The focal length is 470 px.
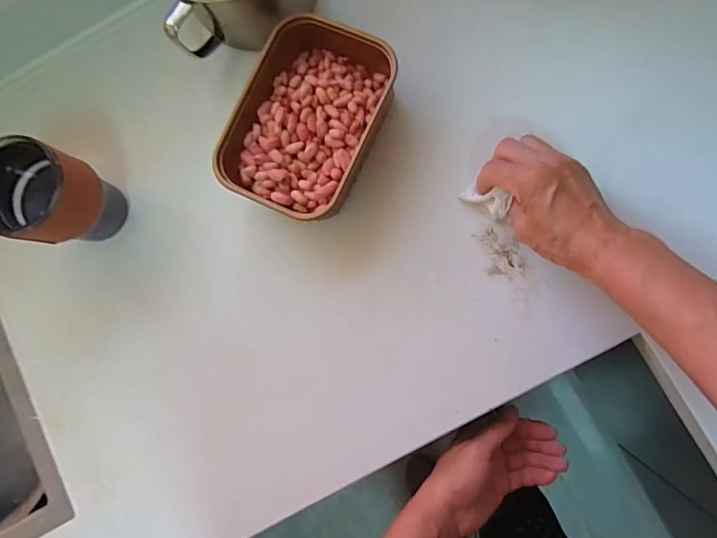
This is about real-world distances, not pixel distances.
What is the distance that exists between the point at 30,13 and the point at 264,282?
1.231 ft

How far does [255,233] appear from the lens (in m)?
0.50

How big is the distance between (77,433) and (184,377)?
122 mm

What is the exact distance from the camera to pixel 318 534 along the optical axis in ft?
4.19

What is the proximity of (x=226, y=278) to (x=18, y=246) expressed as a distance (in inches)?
8.50

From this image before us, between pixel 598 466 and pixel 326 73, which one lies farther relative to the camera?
pixel 598 466

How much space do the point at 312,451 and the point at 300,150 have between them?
0.972 ft

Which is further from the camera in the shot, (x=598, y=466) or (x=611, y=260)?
(x=598, y=466)

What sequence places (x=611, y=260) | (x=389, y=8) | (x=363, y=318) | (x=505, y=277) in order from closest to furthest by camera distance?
1. (x=611, y=260)
2. (x=505, y=277)
3. (x=363, y=318)
4. (x=389, y=8)

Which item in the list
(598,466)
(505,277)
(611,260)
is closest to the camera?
(611,260)

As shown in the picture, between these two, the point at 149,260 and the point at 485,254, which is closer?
the point at 485,254

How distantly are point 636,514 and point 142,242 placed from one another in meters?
1.38

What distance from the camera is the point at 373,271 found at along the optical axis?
47.7 cm

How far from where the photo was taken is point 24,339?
1.740ft

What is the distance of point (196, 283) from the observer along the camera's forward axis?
0.52 m

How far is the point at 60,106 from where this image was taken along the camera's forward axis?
1.855ft

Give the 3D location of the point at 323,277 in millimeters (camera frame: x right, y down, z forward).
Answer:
(-34, 9, 491)

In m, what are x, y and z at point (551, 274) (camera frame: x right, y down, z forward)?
(0.185, 0.005, 0.428)

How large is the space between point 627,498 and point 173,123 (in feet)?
4.63

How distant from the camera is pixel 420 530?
405 mm

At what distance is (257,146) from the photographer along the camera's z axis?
18.19 inches

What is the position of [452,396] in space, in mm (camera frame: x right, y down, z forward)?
(90, 121, 437)

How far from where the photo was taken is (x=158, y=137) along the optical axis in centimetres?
52.3
